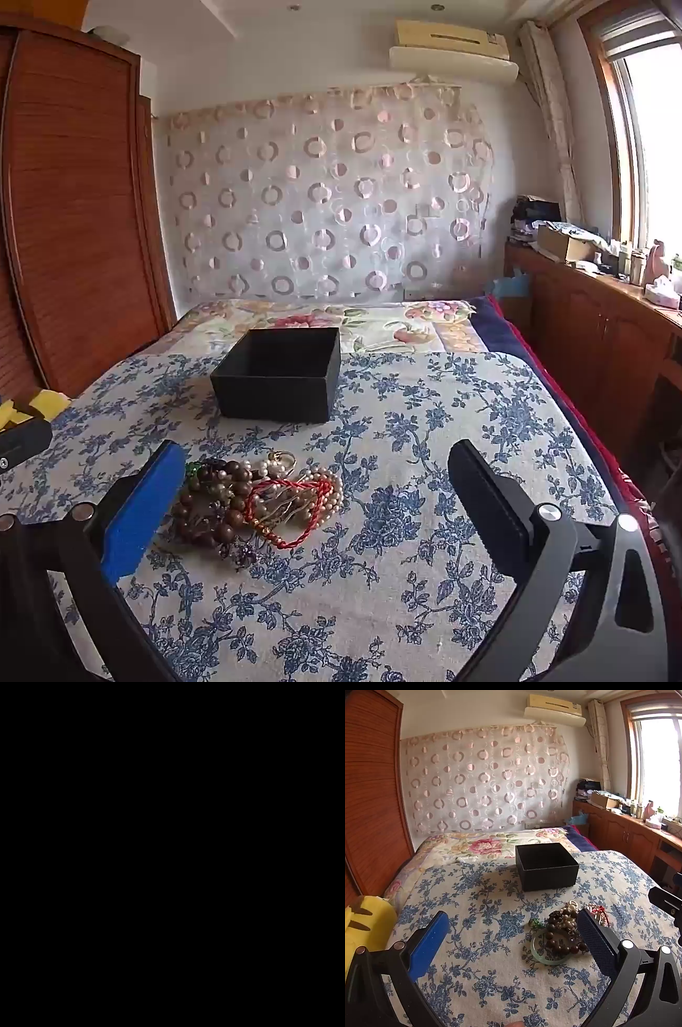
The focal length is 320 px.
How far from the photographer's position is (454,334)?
1228 mm

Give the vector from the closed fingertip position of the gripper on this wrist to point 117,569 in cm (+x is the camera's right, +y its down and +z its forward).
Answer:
(-4.4, 1.3, -7.9)

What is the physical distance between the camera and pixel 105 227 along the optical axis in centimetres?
95.6

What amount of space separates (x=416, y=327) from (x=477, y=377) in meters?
0.909

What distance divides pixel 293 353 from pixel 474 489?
37.0 centimetres

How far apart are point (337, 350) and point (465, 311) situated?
3.811 feet

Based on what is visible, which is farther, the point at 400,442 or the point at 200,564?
the point at 400,442

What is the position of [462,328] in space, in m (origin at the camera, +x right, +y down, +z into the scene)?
(0.496, -0.053, 1.263)

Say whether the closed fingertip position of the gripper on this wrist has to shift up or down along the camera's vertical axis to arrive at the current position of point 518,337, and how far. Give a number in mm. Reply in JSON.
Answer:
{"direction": "up", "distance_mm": 61}

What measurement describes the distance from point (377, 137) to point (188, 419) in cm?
209.1

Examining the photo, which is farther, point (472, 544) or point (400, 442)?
point (400, 442)

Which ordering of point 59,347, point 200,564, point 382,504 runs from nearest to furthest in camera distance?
point 200,564, point 382,504, point 59,347

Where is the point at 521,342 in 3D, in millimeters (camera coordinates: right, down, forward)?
(691, -1, 1097)

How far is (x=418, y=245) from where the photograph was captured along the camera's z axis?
6.873ft

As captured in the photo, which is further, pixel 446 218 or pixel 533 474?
pixel 446 218

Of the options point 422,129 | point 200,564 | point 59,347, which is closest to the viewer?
point 200,564

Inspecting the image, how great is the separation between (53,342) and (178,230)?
1644 mm

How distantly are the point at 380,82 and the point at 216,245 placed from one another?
5.406 ft

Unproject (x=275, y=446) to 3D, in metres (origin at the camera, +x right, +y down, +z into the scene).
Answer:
(-0.065, 0.106, 0.307)

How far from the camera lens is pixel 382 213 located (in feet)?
6.683

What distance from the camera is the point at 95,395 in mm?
393

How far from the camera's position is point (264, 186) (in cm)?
198.0

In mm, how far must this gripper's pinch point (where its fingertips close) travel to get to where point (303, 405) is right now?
206

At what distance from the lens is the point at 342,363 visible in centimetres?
45.7

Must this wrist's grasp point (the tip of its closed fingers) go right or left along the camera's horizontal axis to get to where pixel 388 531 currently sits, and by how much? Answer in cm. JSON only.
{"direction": "right", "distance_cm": 4.6}

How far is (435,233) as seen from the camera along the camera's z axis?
204.6 centimetres

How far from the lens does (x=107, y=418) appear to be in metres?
0.343
